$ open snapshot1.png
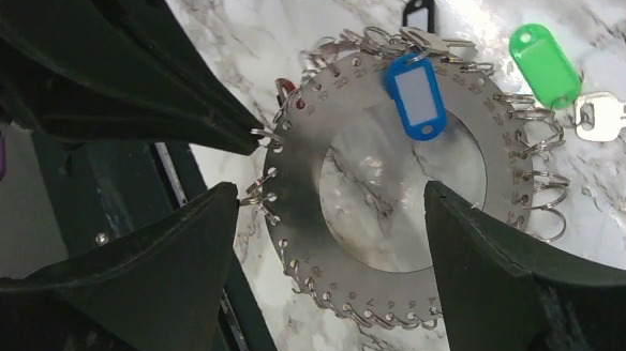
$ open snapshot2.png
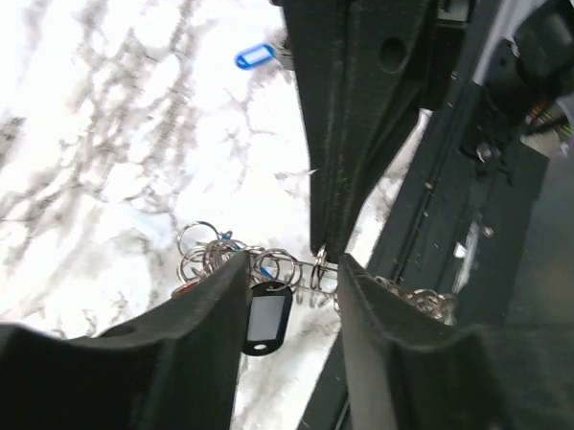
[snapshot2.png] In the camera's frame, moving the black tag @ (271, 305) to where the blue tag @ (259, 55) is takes 43 mm left, 227 mm up and 277 mm forward.
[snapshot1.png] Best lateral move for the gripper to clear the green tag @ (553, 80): left.
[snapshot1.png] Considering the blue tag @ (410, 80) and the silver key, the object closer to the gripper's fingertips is the blue tag.
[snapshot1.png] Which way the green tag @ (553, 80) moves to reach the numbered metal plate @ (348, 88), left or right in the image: left.
